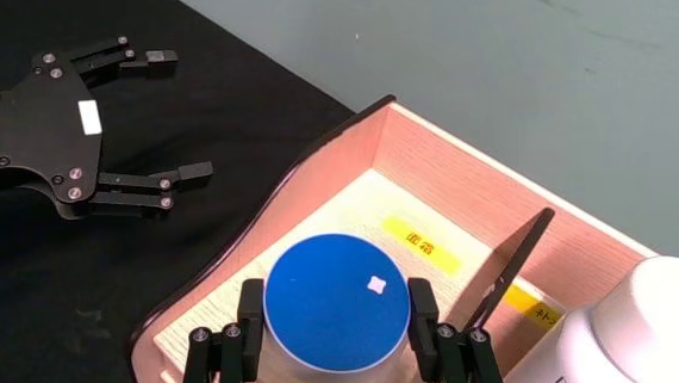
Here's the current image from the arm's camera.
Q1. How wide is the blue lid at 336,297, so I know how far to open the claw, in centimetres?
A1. I'd put it at 5 centimetres.

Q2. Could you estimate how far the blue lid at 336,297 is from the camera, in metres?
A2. Somewhere near 0.15 metres.

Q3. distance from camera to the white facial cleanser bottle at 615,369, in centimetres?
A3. I'd say 14 centimetres.

